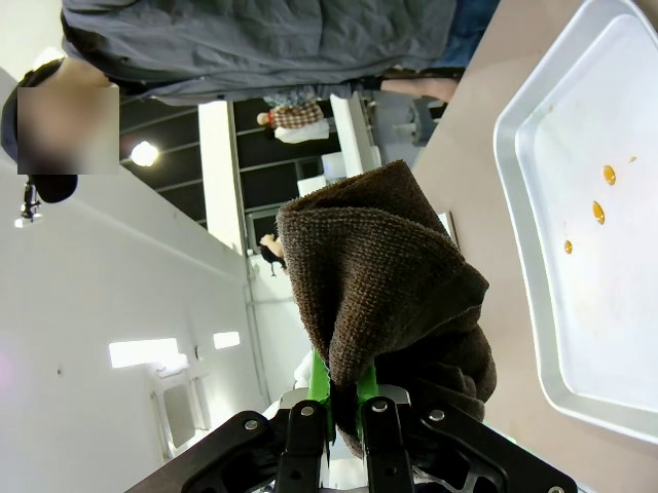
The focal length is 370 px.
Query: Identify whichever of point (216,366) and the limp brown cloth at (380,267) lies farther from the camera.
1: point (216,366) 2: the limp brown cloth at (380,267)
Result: 1
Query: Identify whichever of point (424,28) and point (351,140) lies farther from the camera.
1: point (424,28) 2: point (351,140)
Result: 2
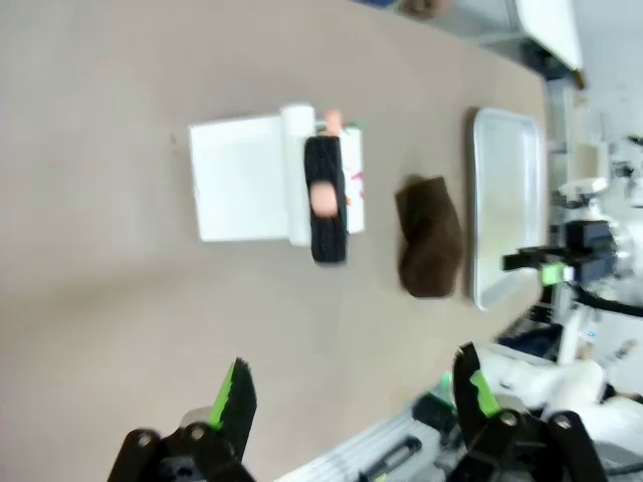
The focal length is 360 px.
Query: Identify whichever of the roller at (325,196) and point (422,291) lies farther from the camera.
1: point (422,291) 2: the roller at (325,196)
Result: 1
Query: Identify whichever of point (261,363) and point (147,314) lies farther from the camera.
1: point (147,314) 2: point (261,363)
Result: 2
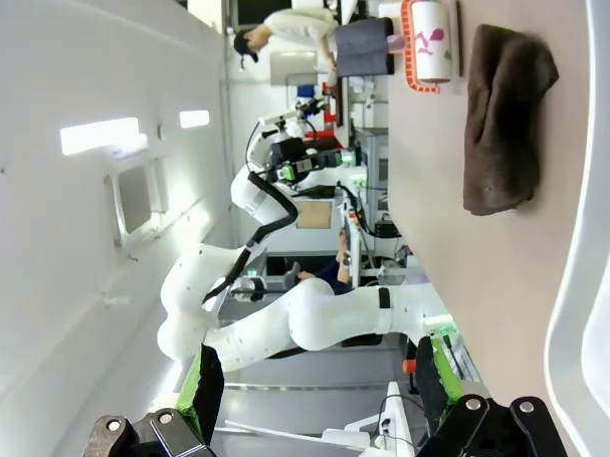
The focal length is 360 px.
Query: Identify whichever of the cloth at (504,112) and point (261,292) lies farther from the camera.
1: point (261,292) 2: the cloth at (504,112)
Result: 1
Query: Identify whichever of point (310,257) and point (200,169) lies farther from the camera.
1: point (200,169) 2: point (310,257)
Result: 2
